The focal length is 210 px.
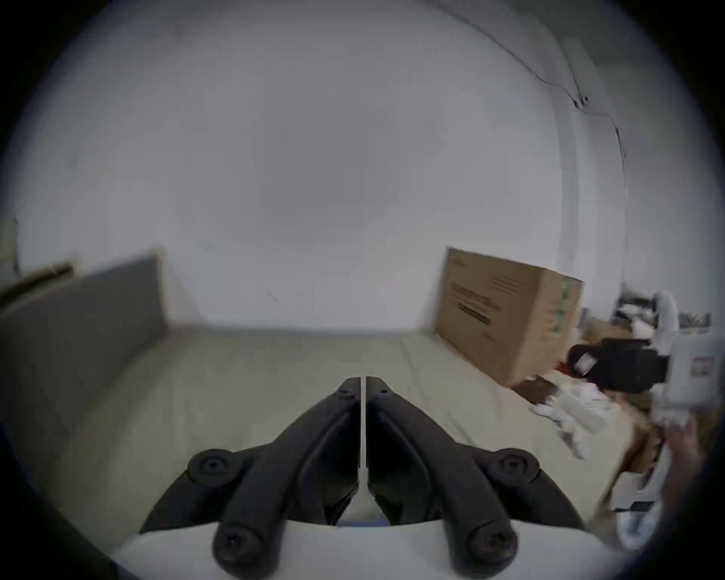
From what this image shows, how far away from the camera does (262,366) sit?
2.275ft

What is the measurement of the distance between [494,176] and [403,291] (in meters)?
0.963

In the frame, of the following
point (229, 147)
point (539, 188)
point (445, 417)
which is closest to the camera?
point (445, 417)

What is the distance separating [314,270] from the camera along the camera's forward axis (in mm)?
987

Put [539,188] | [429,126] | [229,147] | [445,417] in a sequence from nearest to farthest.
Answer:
[445,417] < [229,147] < [429,126] < [539,188]

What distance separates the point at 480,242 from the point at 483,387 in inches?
33.97

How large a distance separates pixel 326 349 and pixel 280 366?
224mm

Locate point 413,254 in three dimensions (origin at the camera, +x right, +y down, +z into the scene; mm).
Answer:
(265, -191, 1096)

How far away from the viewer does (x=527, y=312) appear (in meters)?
0.651

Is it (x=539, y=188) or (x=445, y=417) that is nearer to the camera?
(x=445, y=417)

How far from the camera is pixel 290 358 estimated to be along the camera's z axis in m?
0.777

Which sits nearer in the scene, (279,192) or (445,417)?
(445,417)

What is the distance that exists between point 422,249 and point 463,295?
32.6 centimetres

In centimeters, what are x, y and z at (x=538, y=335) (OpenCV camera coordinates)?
(71.2, 17.9, 66.8)

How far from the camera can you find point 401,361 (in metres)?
0.864

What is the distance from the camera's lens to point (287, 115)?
73.9 centimetres

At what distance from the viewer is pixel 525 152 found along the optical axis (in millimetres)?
1068

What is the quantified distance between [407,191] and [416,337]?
2.505 feet

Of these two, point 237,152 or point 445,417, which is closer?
point 445,417

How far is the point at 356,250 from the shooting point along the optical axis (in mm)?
1015

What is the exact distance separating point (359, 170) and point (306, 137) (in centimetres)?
29.6

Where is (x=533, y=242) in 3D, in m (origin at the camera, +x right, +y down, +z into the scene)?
(1.296, -0.371, 1.271)

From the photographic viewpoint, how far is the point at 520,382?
71.7 centimetres
